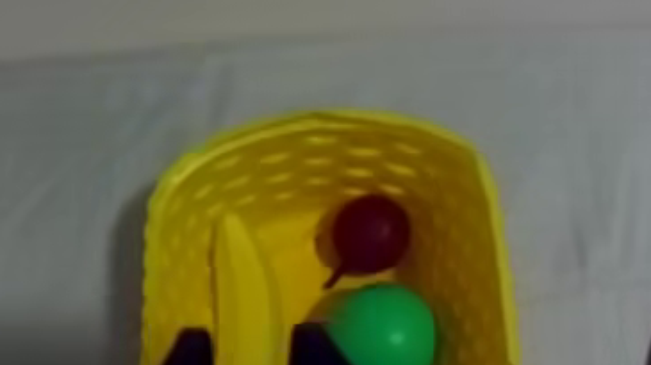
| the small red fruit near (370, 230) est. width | 5.2cm |
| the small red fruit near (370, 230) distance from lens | 41.5cm |
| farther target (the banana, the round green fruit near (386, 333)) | the banana |
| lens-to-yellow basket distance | 37.2cm |
